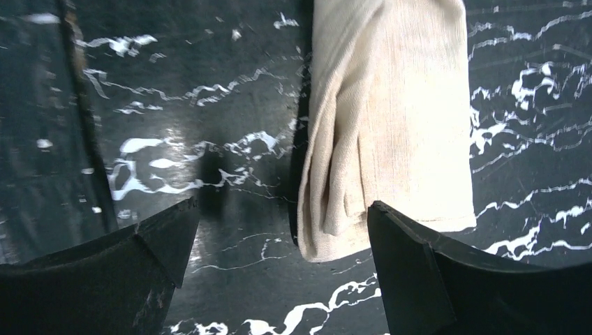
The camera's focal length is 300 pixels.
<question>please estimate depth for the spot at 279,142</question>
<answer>215 millimeters</answer>
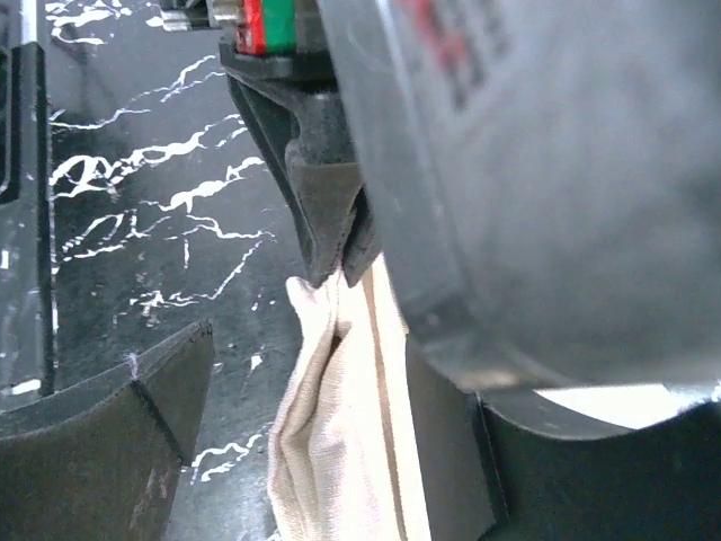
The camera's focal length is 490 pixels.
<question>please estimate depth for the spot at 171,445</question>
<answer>106 millimeters</answer>
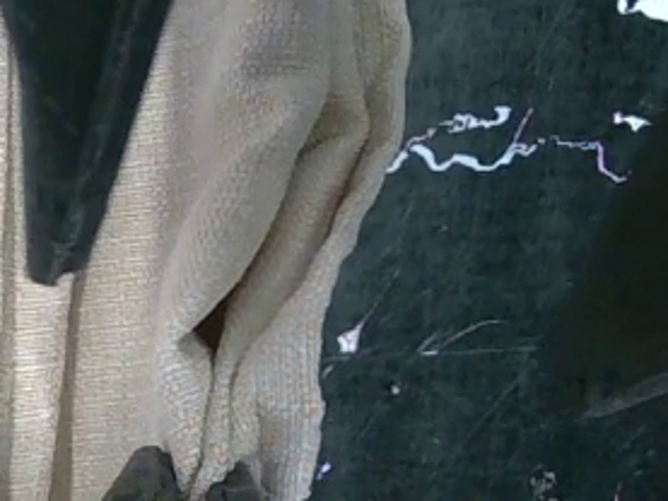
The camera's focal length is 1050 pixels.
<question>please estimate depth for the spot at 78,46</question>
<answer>73 millimeters</answer>
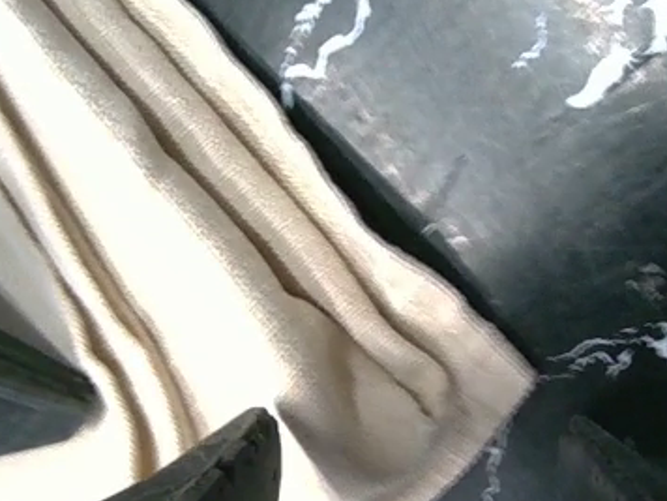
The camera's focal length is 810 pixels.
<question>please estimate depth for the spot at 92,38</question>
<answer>175 millimeters</answer>
